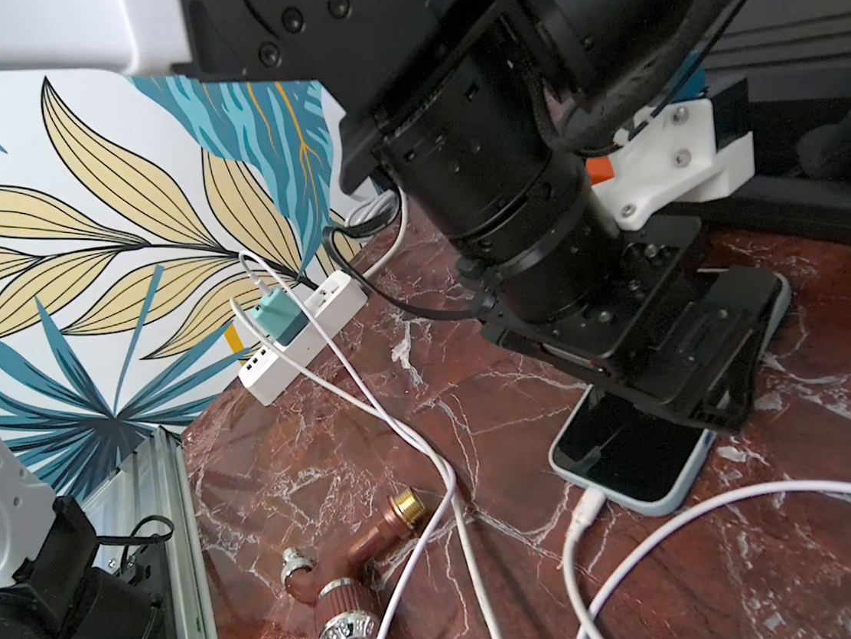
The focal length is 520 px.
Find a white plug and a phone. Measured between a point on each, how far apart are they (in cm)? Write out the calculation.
White plug: at (334, 303), depth ≈ 55.6 cm
Phone: at (625, 453), depth ≈ 27.7 cm
Gap across the image ≈ 21.6 cm
Depth gap = 55.6 - 27.7 = 27.9 cm
Straight-line distance = √(gap across the image² + depth gap²) = √(21.6² + 27.9²) = 35.3 cm
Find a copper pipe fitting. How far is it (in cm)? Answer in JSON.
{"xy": [324, 584], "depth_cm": 32.6}
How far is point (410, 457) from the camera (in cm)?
38.4
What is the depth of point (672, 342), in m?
0.210
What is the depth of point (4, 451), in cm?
31.4
